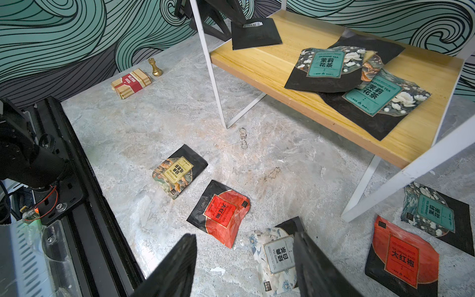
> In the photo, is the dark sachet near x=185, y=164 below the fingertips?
no
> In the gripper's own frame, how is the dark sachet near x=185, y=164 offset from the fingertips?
left: 11.6 centimetres / down: 9.4 centimetres / forward: 22.4 centimetres
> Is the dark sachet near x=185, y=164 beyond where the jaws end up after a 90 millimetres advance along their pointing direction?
yes
